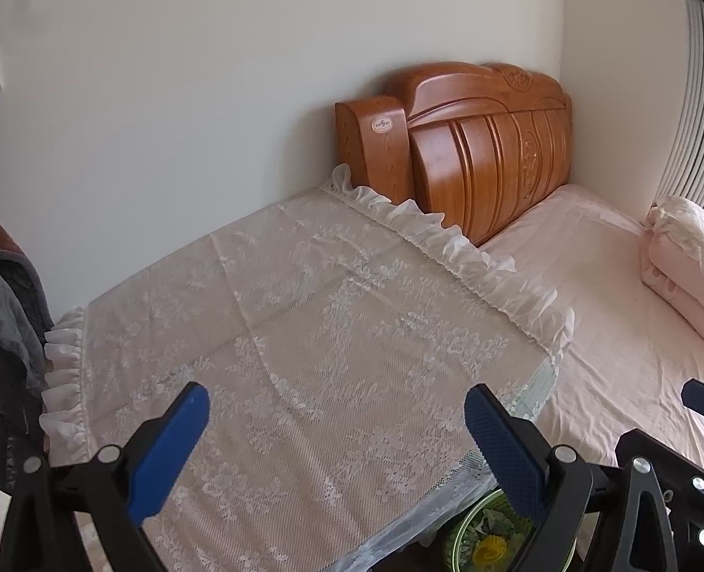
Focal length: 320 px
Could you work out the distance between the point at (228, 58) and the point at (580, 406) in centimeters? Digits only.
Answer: 106.7
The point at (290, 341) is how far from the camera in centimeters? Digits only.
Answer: 39.2
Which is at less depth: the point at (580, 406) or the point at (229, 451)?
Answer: point at (229, 451)
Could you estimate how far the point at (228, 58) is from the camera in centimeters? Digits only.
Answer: 44.1
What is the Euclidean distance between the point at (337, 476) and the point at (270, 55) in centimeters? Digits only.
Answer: 68.8
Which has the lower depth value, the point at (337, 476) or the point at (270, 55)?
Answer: point at (337, 476)
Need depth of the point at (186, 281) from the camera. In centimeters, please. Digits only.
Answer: 49.2
